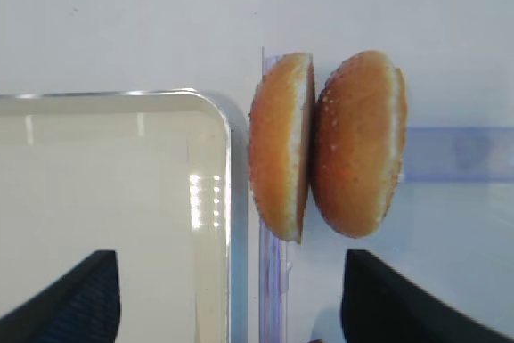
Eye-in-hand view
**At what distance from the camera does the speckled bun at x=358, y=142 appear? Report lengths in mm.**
186 mm.

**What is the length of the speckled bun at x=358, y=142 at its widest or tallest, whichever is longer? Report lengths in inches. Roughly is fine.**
Best guess, 3 in.

